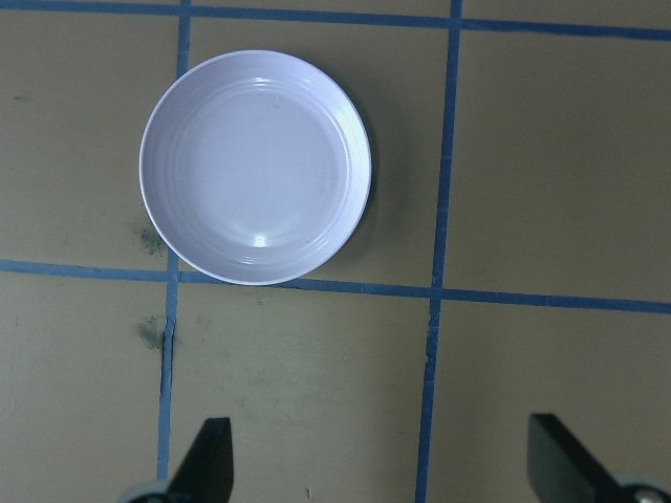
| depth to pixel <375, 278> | 439 mm |
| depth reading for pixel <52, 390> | 456 mm |
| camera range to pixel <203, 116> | 431 mm |
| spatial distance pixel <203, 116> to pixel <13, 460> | 375 mm |
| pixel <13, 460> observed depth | 461 mm |
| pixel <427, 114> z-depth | 431 mm |
